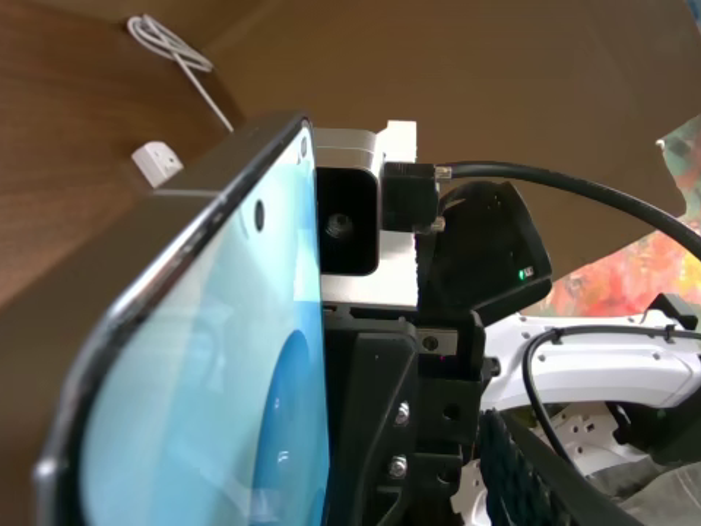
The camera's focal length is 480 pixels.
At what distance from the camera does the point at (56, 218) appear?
Approximately 462 millimeters

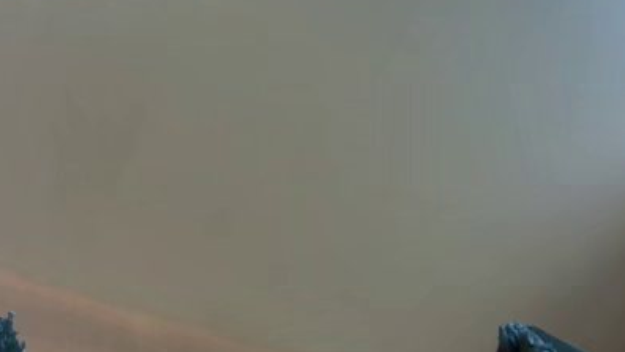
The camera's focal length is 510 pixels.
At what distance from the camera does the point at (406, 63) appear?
Approximately 660 millimeters

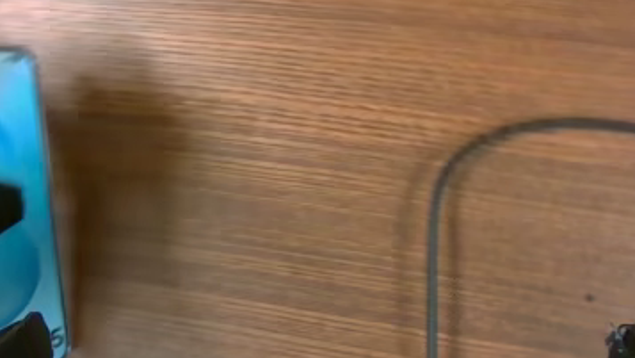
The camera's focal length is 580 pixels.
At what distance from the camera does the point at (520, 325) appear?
Approximately 254 millimeters

